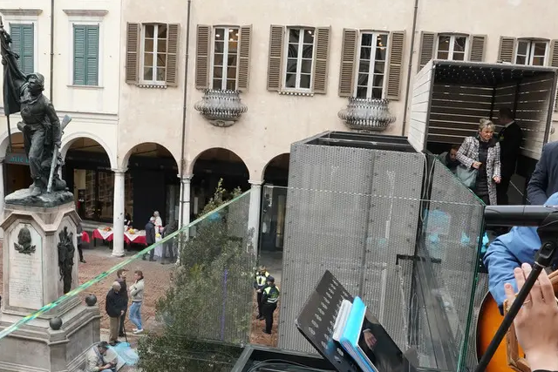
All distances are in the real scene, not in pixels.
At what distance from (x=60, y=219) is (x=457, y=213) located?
22.2 feet

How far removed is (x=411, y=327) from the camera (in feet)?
25.1

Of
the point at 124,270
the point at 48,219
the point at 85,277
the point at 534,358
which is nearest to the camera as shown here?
the point at 534,358

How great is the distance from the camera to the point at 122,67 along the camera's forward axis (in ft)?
58.3

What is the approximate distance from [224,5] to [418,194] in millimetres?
10718

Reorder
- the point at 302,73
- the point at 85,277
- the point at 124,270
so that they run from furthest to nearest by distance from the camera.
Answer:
the point at 302,73 > the point at 85,277 > the point at 124,270

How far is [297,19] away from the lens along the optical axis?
54.2 ft

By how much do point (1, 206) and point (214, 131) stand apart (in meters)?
7.13

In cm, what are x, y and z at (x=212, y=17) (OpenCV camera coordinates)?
(-173, -431, 1696)

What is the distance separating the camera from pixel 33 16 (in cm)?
1814

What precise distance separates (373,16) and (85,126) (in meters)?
8.38

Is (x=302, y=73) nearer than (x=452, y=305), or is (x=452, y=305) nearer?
(x=452, y=305)

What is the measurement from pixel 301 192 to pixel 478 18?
9.98m

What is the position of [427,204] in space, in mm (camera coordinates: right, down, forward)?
(1682, 218, 7373)

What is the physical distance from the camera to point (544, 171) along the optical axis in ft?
16.2

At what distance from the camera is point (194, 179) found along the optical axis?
778 inches

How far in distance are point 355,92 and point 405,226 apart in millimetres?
9045

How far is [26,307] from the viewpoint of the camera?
9.86m

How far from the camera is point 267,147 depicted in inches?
672

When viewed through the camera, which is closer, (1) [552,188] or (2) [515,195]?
(1) [552,188]

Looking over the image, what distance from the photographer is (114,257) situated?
704 inches

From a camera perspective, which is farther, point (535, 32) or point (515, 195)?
point (535, 32)

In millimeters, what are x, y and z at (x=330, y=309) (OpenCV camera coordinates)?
(173, 422, 2180)
